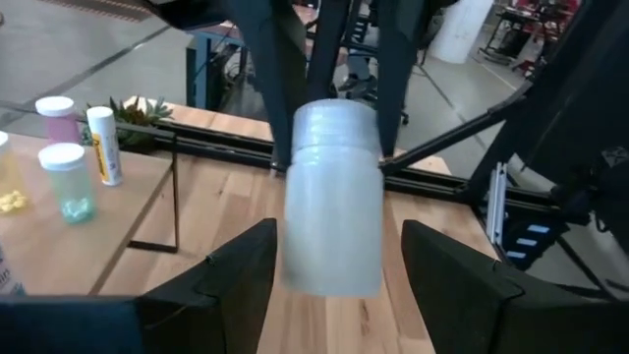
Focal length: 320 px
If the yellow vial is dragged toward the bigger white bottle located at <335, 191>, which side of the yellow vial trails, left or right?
left
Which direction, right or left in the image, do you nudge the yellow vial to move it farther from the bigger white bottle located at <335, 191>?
left
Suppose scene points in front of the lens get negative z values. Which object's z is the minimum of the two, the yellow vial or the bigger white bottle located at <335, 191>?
the yellow vial
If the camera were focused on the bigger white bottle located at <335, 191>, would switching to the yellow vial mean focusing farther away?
yes
